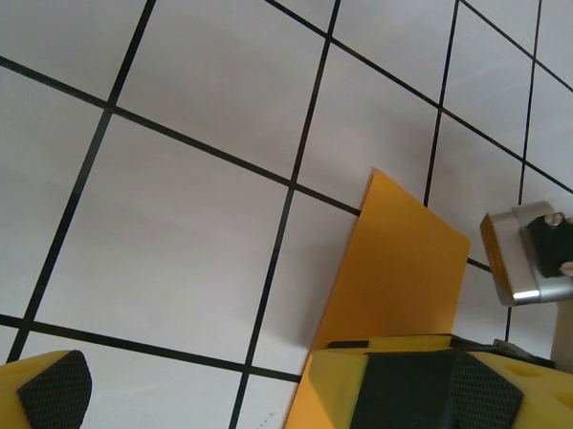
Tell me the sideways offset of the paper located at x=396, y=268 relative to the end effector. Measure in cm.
right: 8.0
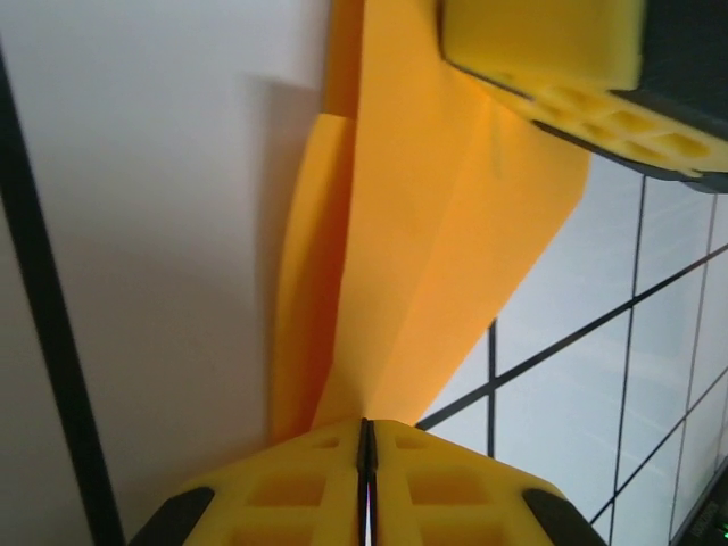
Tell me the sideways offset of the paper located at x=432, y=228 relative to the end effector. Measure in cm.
right: 1.5
